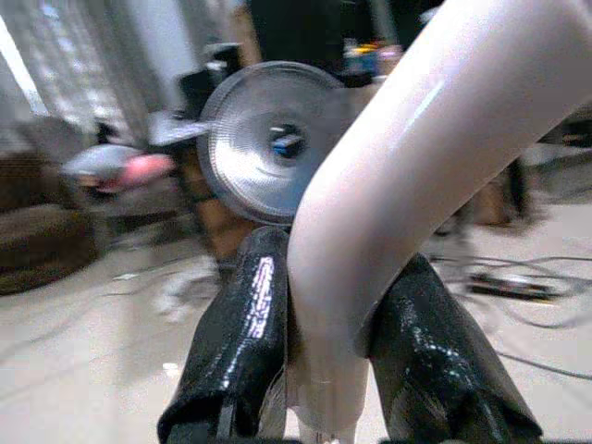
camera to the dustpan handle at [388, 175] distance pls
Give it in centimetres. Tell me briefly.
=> The dustpan handle at [388, 175] lies at roughly 5.9 cm from the camera.
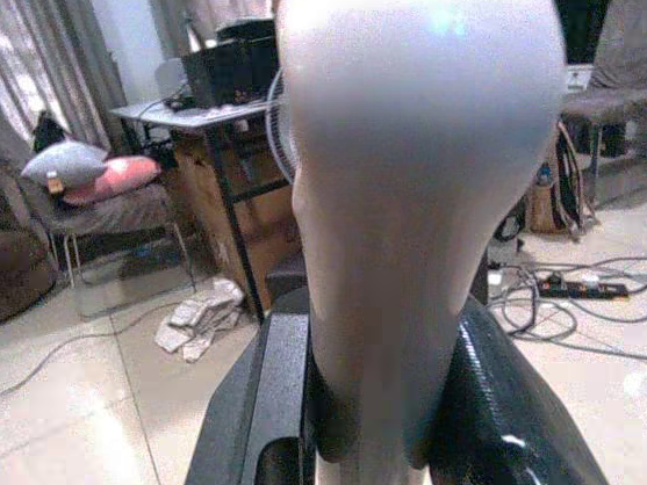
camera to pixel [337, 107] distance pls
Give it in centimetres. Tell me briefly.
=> Pixel [337, 107] lies at roughly 5.9 cm from the camera.
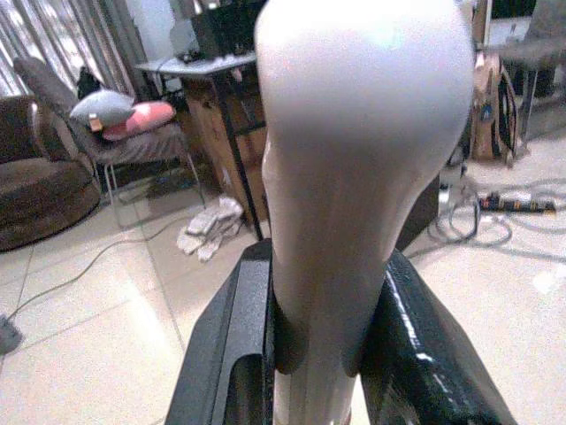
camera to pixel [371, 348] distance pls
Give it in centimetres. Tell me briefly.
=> Pixel [371, 348] lies at roughly 7.1 cm from the camera.
